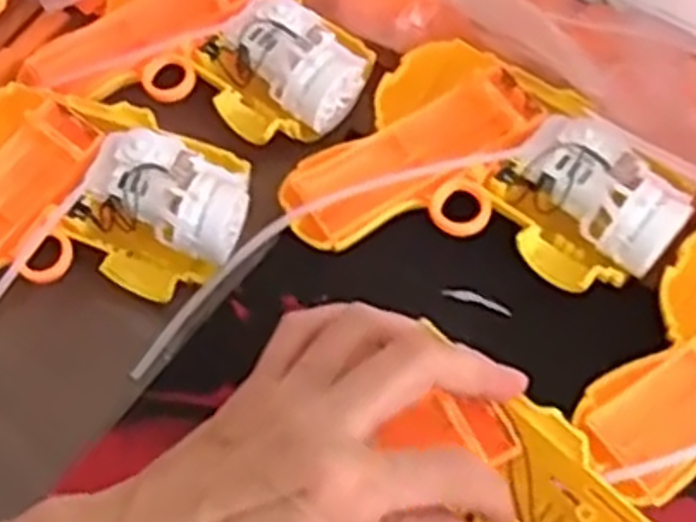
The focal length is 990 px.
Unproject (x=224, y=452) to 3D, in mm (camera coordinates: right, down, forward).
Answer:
(-42, 63, 334)

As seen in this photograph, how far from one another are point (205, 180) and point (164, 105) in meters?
0.067

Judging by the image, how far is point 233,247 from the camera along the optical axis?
421mm

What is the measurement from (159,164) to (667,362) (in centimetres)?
21.1

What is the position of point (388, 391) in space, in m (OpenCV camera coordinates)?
(0.012, 0.042, 0.334)

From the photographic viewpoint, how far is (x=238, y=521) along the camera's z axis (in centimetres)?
31.4

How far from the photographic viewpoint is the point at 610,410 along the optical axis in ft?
1.281

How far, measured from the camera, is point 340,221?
1.390ft

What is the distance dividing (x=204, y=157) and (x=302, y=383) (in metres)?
0.121

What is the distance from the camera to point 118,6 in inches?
18.61

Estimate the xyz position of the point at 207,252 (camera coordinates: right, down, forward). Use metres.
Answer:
(-0.057, -0.004, 0.398)

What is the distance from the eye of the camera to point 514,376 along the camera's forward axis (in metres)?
0.368

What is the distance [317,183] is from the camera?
43.4cm

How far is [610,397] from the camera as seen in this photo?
0.393 meters

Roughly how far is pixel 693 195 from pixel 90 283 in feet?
0.821

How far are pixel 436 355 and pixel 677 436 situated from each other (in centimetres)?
10.5

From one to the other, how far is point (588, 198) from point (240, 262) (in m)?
0.143

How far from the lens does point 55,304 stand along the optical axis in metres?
0.406
